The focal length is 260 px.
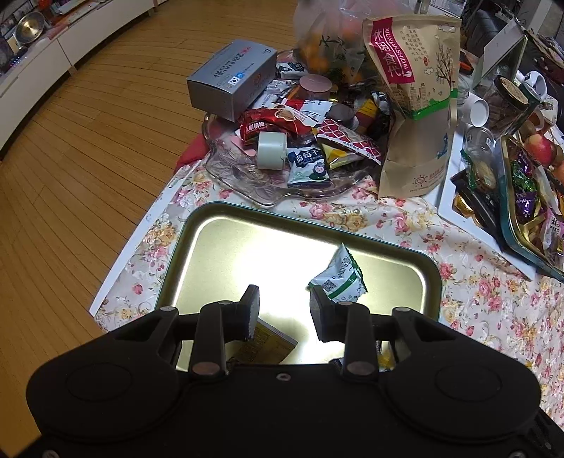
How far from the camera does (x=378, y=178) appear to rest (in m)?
0.313

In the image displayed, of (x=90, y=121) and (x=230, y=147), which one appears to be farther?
(x=90, y=121)

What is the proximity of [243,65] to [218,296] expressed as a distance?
0.946ft

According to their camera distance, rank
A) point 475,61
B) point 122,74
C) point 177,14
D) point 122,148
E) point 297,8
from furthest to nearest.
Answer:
point 177,14, point 122,74, point 122,148, point 475,61, point 297,8

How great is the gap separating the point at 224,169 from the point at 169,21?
5.041ft

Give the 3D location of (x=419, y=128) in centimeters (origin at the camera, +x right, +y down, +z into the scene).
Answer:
(14.4, -10.8, 24.1)

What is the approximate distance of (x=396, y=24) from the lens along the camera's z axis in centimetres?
17.9

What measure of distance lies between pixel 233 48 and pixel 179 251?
0.285 metres

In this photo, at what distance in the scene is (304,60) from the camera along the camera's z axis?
14.20 inches

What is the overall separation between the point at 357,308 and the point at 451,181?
32.2cm

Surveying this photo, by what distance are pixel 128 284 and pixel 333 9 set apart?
0.397 m

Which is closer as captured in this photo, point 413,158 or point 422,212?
point 413,158

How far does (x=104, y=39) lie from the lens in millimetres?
992

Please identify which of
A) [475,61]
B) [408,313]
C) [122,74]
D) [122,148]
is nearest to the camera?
[408,313]

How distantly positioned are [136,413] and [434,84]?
32.6 cm

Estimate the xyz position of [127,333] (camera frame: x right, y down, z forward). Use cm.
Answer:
(-5.2, 3.4, 7.1)

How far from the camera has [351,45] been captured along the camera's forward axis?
10.33 inches

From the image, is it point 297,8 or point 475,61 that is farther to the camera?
point 475,61

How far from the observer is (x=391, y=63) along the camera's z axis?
0.642 feet

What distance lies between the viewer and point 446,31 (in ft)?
0.646

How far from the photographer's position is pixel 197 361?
0.063 meters

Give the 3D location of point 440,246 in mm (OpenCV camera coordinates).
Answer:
(199, 21, 293)

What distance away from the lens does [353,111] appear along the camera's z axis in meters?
0.331
